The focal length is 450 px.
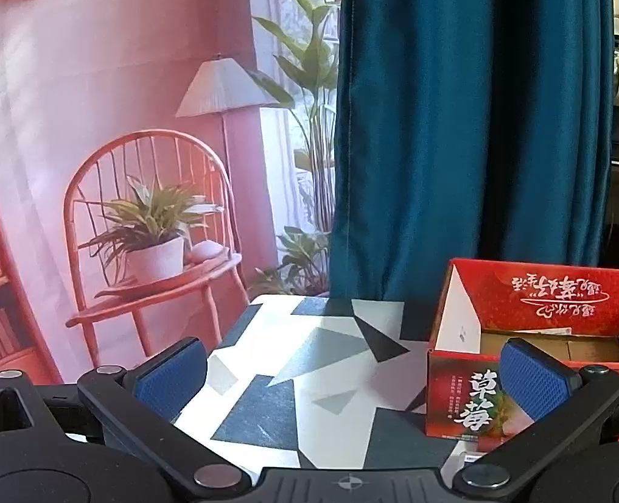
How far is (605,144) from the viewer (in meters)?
0.634

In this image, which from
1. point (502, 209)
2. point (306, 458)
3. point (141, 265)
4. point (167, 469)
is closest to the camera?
point (167, 469)

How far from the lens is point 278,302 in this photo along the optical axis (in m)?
0.835

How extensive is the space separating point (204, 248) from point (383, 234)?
0.501 m

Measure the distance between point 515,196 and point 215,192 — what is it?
0.676m

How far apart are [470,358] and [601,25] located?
0.580 metres

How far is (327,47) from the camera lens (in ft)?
3.754

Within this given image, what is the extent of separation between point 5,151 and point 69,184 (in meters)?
0.157

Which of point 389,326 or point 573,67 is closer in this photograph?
point 573,67

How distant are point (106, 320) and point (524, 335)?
85.2 cm

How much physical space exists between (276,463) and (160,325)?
2.122 ft

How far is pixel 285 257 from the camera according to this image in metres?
1.250

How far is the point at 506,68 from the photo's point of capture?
588 millimetres

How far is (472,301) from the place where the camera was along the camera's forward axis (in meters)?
0.648

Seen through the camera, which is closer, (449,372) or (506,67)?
(449,372)

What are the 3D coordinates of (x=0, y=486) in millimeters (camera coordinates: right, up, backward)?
(-48, -36, -51)

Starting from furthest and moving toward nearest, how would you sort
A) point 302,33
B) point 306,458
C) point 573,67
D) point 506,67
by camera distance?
point 302,33 → point 506,67 → point 573,67 → point 306,458

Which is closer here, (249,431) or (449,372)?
(449,372)

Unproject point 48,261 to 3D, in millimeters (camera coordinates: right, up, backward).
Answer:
(-546, -25, -841)

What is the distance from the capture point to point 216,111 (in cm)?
100.3

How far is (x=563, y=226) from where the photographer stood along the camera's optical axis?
661 millimetres

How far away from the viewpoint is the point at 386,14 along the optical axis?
21.37 inches

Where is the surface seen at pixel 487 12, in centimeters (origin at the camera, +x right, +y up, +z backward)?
(23.0, 31.7, -51.1)
